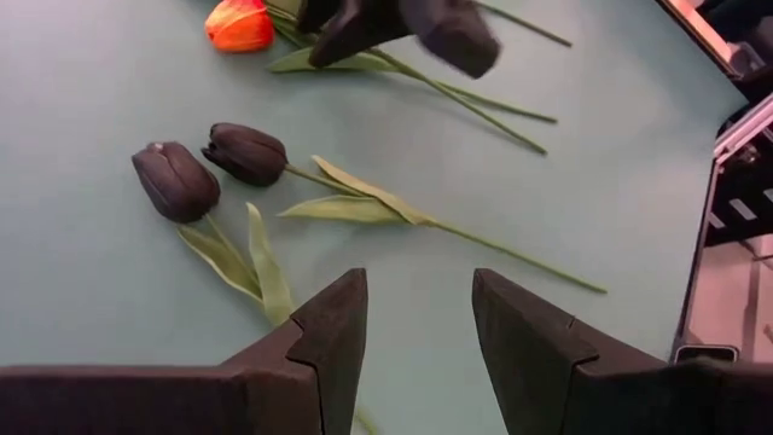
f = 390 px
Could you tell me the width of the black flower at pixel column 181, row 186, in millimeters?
30 millimeters
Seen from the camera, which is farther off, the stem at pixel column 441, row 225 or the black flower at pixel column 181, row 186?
The stem is more distant.
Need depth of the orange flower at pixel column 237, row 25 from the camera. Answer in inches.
Roughly 10.0 inches.
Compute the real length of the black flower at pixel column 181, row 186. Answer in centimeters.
Approximately 4.6 centimeters.
